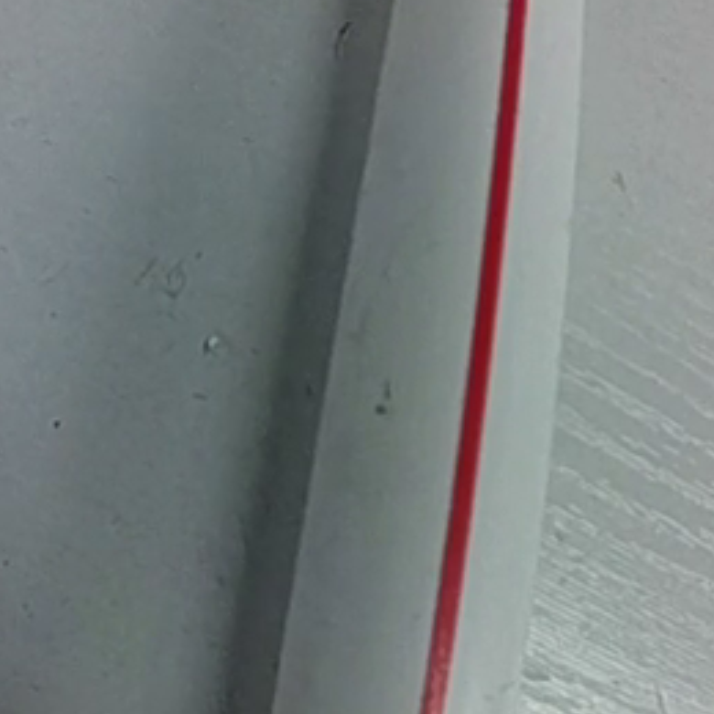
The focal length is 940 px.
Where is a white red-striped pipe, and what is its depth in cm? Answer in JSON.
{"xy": [427, 495], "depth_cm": 10.9}
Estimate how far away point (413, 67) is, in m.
0.13
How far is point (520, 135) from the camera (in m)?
0.13
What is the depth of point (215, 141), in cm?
11.7
